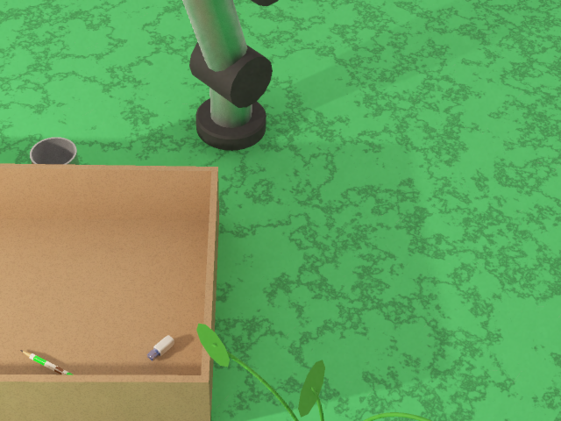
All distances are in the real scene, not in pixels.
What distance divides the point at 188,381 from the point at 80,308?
0.970 ft

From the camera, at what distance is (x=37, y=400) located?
1.085m

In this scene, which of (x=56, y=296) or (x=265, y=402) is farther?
(x=56, y=296)

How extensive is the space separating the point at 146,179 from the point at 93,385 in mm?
391

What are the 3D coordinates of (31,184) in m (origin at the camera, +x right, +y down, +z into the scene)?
(-0.404, -0.042, 1.343)

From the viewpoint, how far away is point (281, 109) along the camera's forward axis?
1.630 meters

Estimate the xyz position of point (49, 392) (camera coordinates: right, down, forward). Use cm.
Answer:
(-29.8, 23.5, 107.2)

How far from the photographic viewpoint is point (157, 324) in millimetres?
1262

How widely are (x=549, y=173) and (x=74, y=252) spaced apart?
86.4 centimetres

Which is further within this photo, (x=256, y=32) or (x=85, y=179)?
(x=256, y=32)

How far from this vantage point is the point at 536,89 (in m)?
1.706

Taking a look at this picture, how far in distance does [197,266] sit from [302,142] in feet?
1.172

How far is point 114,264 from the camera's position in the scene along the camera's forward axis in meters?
1.340

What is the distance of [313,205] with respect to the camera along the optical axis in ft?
4.766

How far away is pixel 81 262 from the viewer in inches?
52.74

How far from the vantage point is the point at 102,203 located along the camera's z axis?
1379 mm

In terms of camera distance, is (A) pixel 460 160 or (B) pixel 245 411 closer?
(B) pixel 245 411
